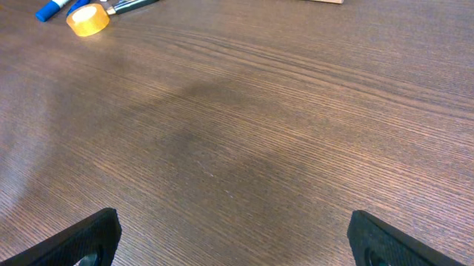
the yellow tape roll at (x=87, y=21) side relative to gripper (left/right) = Left
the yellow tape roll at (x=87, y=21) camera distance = 13.8 inches
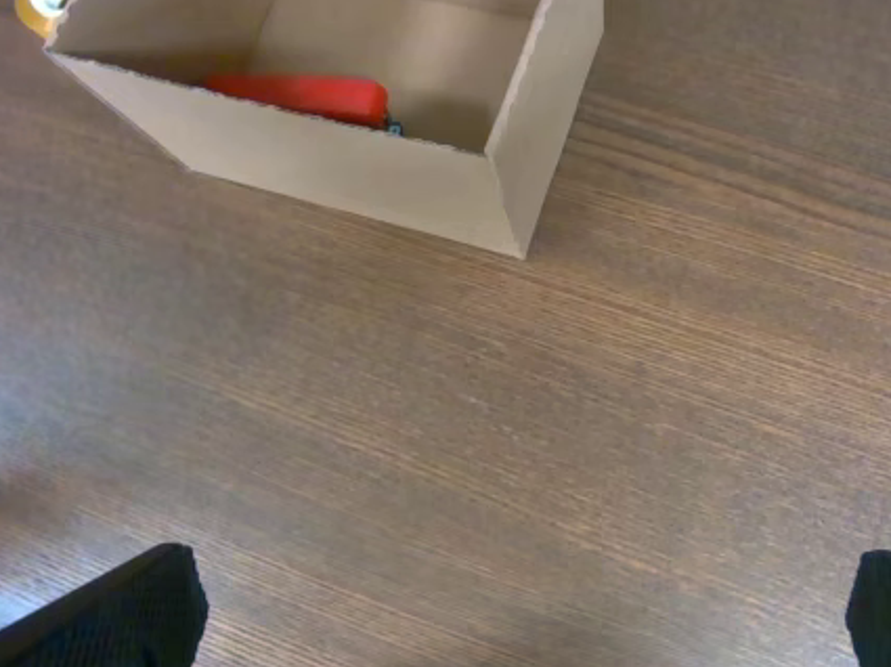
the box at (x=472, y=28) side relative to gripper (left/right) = Left
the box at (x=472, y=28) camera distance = 14.5 inches
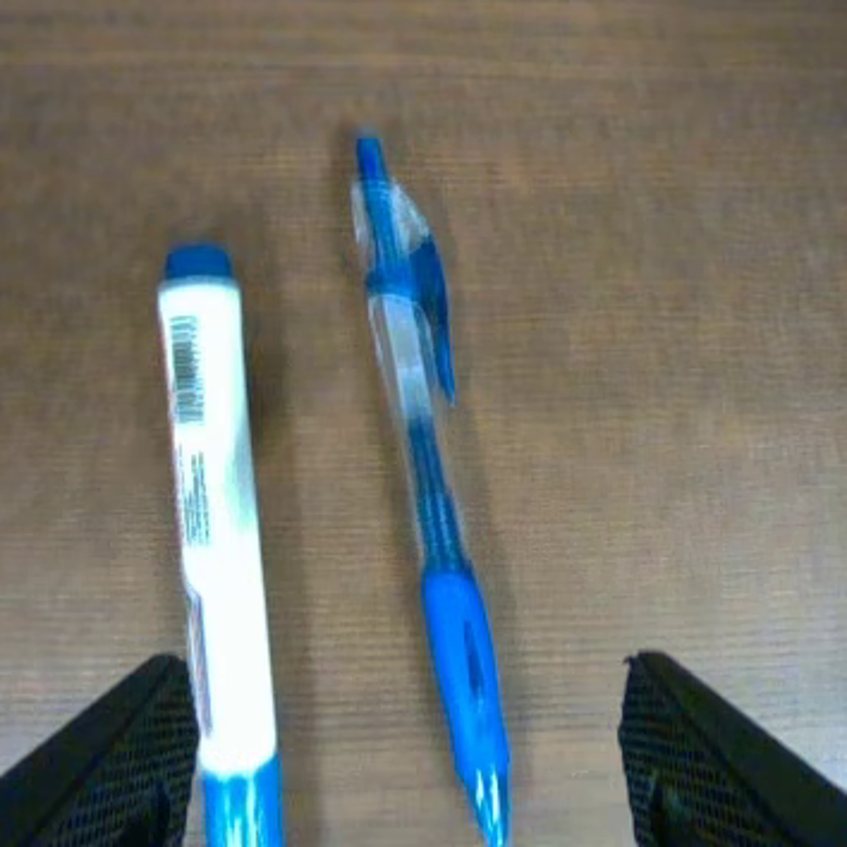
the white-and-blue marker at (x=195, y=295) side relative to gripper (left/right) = Left
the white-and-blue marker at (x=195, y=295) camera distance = 5.8 inches
